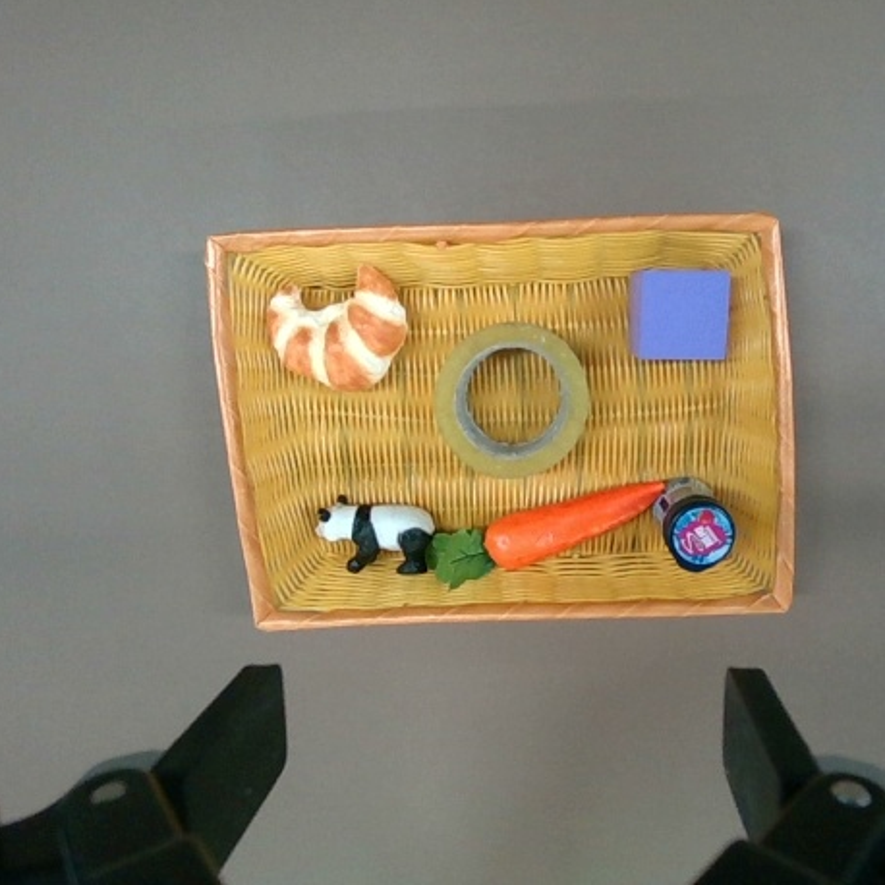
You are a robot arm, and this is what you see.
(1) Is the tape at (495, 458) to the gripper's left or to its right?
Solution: left
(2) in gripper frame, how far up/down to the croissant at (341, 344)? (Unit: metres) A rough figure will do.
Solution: up: 0.09 m
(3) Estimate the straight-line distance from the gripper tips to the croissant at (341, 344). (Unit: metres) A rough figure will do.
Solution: 0.41 m
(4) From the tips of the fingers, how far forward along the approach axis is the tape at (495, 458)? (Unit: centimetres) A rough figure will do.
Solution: 38 cm
